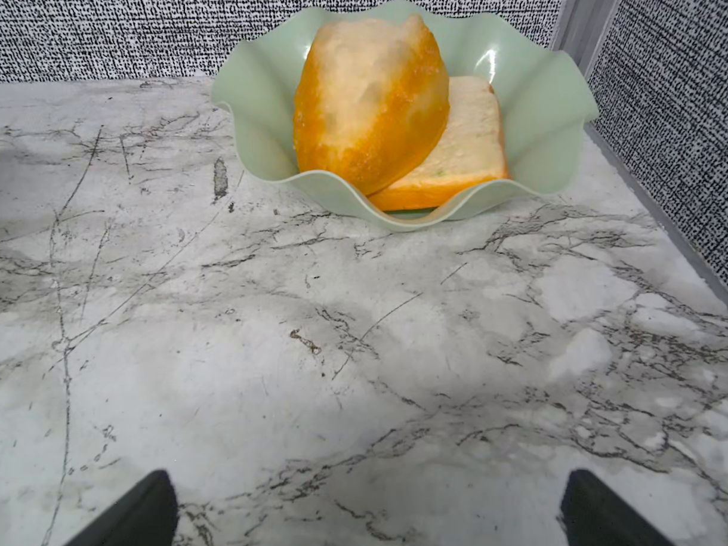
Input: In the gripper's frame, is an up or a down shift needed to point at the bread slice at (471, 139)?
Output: up
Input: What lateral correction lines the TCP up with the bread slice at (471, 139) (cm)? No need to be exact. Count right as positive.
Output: +5
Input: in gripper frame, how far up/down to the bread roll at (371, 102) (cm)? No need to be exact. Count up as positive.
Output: +7
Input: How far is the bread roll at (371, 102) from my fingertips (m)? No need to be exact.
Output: 0.17
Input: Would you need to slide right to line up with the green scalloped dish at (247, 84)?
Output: No
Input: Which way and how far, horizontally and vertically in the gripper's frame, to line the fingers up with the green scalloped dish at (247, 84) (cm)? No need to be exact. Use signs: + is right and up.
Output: [-8, +7]
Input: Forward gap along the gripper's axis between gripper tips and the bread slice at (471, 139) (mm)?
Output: 173
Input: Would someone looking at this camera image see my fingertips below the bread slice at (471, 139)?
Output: Yes
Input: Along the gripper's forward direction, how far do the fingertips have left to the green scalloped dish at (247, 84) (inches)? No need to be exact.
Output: 9
